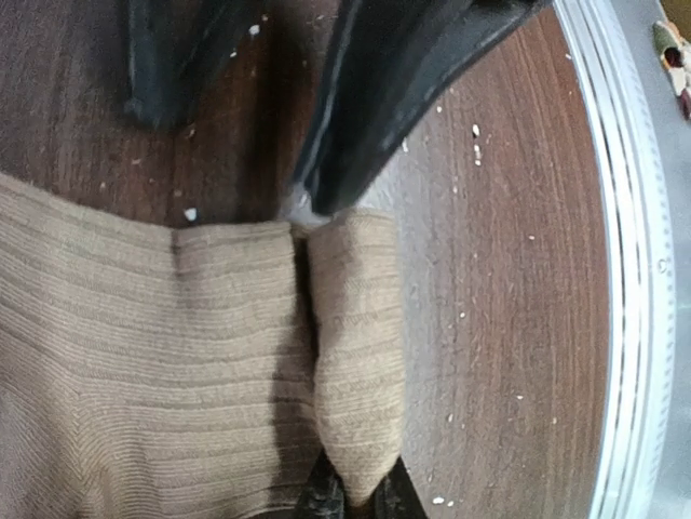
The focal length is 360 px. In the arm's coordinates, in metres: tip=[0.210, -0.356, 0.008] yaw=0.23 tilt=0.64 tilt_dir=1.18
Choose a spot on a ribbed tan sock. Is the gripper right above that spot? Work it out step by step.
Ribbed tan sock: at (164, 394)
Spot straight below the gripper: (349, 450)
Offset right in the image ~ -0.050 m
Offset up in the image ~ 0.022 m
Image right, in the arm's axes = (cos(yaw), sin(yaw)) = (cos(0.23), sin(0.23)) = (0.974, 0.228)
Image up, in the arm's axes = (-sin(yaw), cos(yaw)) = (-0.228, 0.974)
Move = offset right * image right + offset up * image up = -0.050 * (0.974, 0.228) + 0.022 * (-0.228, 0.974) = (-0.054, 0.010) m
New position = tip + move = (0.210, -0.356) + (-0.054, 0.010) = (0.156, -0.346) m
Distance to move = sqrt((-0.054)**2 + 0.010**2) = 0.055 m
Lined up (within 0.02 m)? 0.055 >= 0.02, so no
